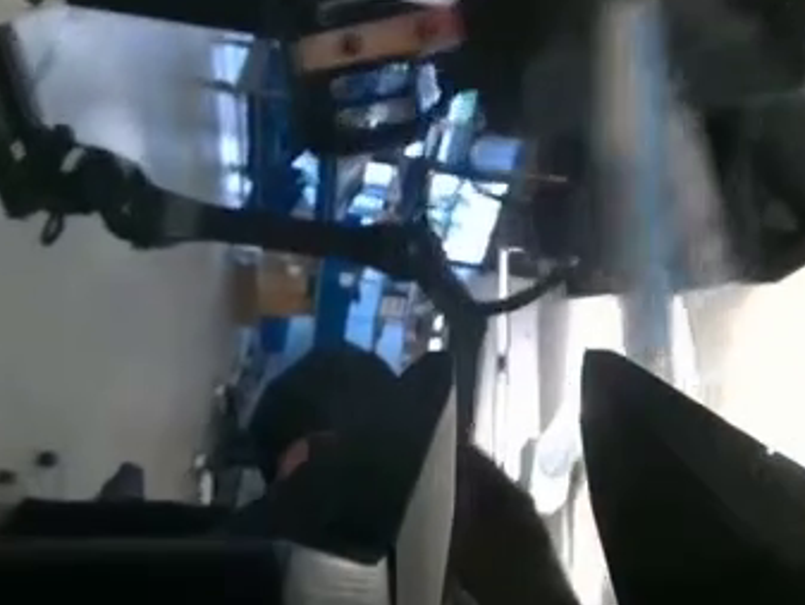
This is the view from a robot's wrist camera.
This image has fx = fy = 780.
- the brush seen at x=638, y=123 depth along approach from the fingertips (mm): 29
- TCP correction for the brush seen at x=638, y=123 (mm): 19 right, 32 up
